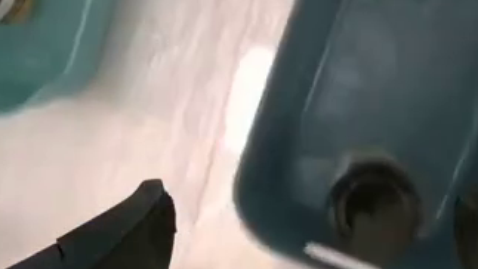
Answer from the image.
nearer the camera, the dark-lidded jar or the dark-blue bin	the dark-lidded jar
